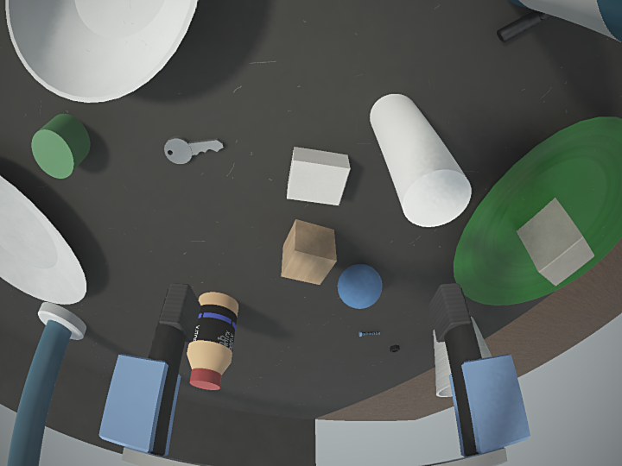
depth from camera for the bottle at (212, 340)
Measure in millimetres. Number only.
273

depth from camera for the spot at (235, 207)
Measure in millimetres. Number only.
229

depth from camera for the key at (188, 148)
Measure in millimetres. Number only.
187

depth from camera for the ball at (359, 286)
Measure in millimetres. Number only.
249

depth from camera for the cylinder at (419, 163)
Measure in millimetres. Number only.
115

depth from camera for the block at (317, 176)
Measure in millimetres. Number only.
188

